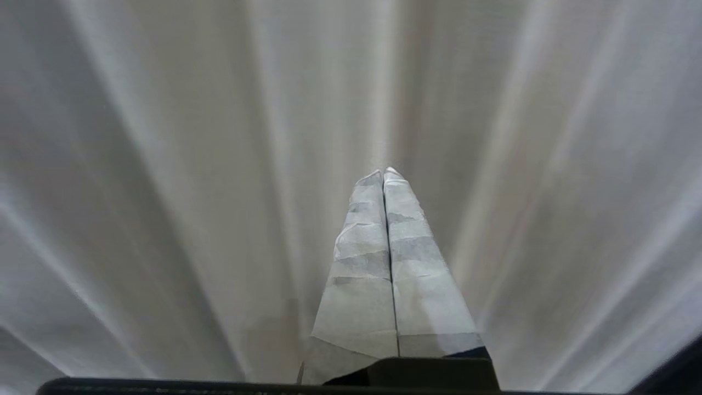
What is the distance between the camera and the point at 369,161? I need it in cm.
34.6 cm

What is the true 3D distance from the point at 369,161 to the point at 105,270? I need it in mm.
318 mm

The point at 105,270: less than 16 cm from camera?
no

